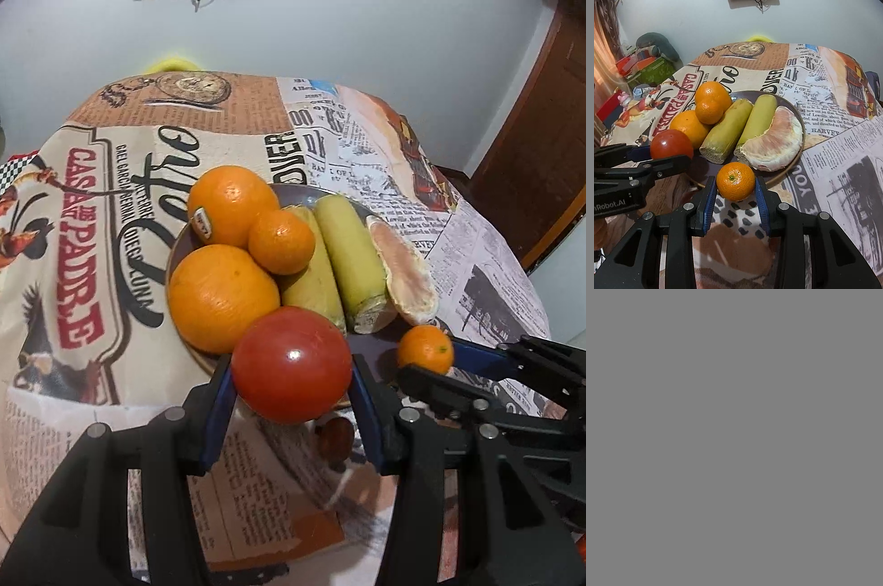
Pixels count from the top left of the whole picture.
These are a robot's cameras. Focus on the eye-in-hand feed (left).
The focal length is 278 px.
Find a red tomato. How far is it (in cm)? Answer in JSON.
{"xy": [290, 363], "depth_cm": 8.9}
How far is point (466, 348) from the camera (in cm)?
13.7
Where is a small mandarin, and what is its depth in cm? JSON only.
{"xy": [281, 240], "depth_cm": 14.3}
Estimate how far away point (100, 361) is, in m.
0.14
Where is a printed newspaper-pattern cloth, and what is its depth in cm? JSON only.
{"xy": [81, 252], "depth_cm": 17.8}
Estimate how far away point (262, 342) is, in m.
0.10
